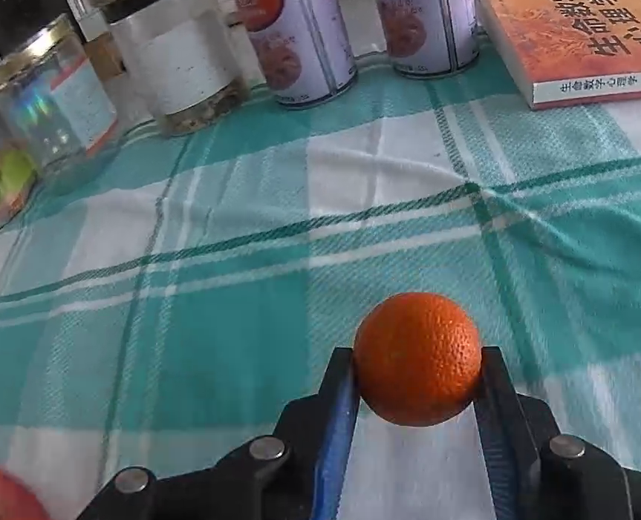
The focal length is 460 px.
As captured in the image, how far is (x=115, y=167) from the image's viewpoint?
0.33 m

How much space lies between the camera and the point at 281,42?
25.7cm

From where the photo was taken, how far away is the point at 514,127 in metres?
0.21

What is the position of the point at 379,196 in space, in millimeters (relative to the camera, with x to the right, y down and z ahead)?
(27, -30, 213)

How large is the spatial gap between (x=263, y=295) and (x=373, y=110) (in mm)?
136

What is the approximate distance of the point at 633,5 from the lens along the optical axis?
0.22 meters

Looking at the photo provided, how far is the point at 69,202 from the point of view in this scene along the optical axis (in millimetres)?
325

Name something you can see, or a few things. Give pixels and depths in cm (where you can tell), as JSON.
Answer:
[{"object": "gold-lidded clear jar", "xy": [51, 91]}, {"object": "orange book", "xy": [630, 32], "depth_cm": 20.5}, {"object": "black-lidded jar", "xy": [177, 54], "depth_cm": 27.9}]

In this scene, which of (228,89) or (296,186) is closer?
(296,186)

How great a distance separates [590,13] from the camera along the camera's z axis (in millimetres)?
226

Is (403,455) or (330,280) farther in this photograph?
(330,280)

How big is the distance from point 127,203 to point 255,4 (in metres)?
0.15

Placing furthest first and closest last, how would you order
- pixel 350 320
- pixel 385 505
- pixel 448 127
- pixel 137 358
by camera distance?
pixel 448 127
pixel 137 358
pixel 350 320
pixel 385 505

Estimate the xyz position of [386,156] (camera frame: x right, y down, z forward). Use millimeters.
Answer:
(33, -54, 231)

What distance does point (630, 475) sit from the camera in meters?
0.06

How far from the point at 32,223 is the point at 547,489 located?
398 mm

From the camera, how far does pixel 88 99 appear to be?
12.41 inches

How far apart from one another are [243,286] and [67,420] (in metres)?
0.11
